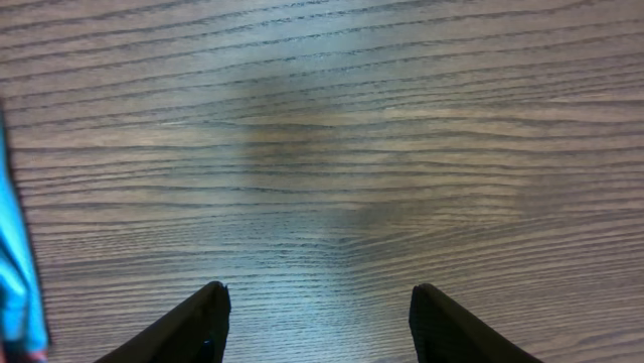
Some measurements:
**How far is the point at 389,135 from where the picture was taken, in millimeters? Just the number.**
180

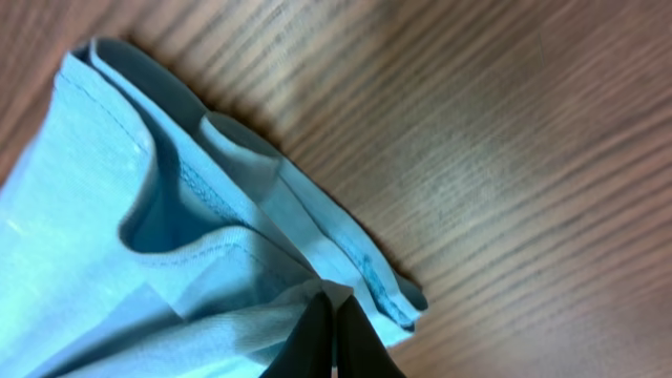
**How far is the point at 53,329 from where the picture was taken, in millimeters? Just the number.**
190

